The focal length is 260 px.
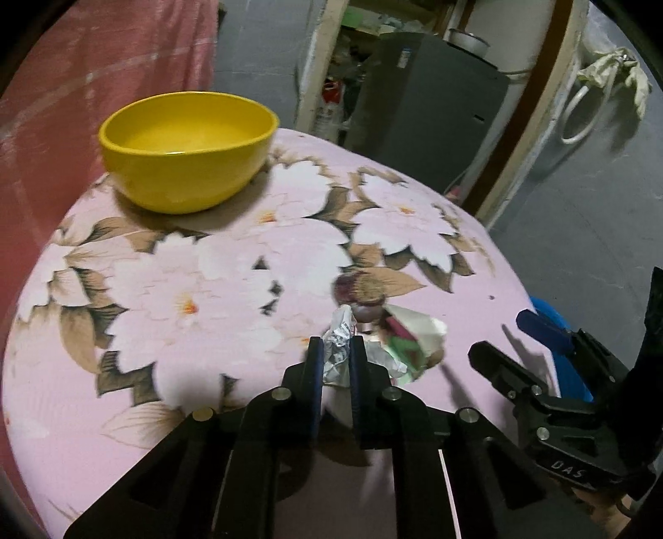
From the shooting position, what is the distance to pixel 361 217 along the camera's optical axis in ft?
0.644

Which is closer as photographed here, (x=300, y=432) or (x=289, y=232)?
(x=300, y=432)

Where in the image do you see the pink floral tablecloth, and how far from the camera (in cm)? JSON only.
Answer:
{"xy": [290, 232], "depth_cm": 17.4}

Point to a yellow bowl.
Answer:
(187, 149)

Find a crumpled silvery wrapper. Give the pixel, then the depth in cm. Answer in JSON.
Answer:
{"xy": [339, 350], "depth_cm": 12.6}

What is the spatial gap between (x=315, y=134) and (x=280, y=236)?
1.378m

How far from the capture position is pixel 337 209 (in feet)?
0.638

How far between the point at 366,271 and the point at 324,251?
0.033 metres

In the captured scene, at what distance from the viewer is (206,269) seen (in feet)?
0.454

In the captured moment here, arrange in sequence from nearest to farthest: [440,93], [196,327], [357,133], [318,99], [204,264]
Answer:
[196,327] < [204,264] < [318,99] < [440,93] < [357,133]

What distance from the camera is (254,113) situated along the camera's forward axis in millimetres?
175

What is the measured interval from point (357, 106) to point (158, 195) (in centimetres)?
138.5

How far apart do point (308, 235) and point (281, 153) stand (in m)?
0.095

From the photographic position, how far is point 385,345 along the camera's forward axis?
0.447ft

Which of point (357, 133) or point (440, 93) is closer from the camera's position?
point (440, 93)

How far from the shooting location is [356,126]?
1.159 meters

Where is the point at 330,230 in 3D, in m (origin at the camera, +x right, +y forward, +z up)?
(-0.002, 0.184, 0.036)

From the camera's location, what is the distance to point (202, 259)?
0.462ft

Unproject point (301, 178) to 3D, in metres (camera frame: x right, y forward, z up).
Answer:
(-0.026, 0.200, 0.084)

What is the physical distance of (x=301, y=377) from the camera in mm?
88
